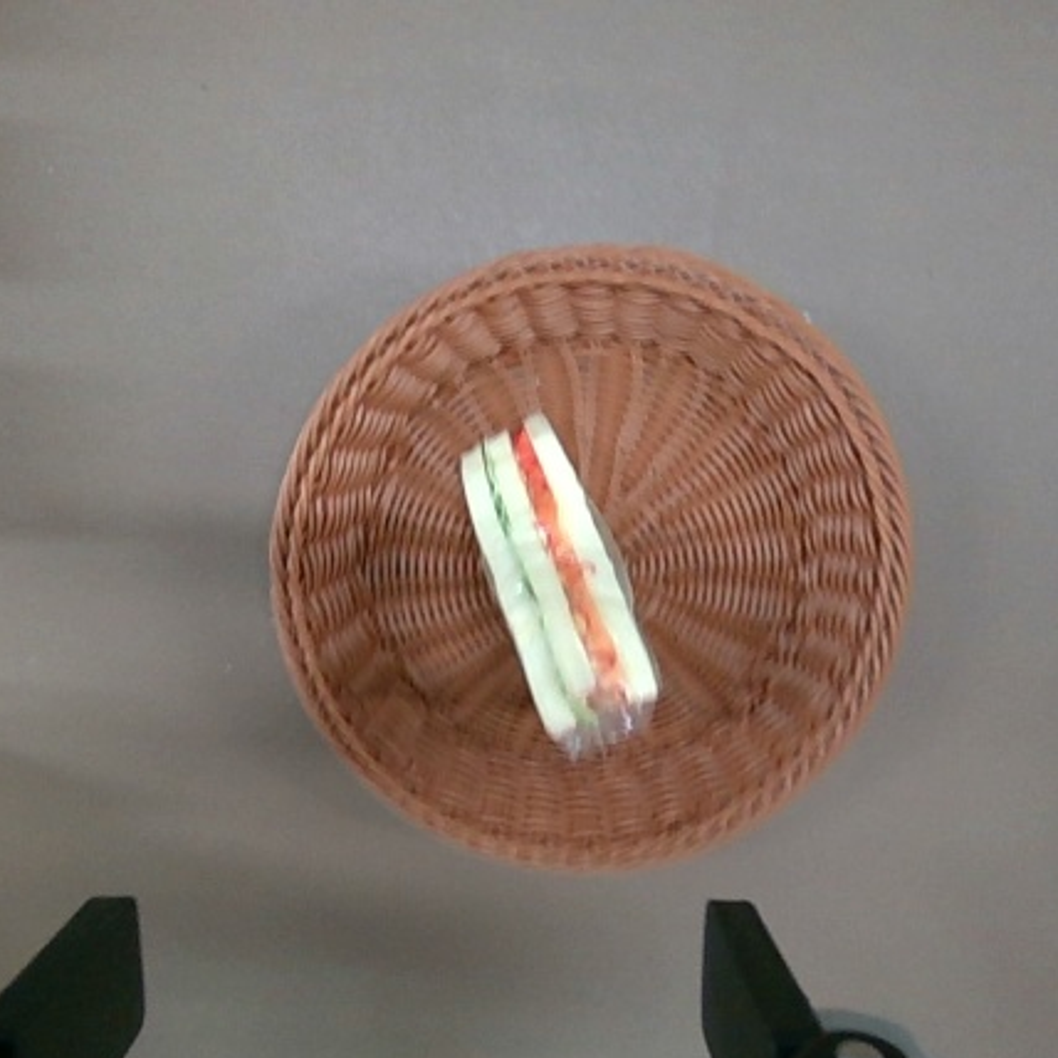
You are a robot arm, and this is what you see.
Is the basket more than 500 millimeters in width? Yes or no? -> No.
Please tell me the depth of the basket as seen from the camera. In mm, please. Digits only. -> 462
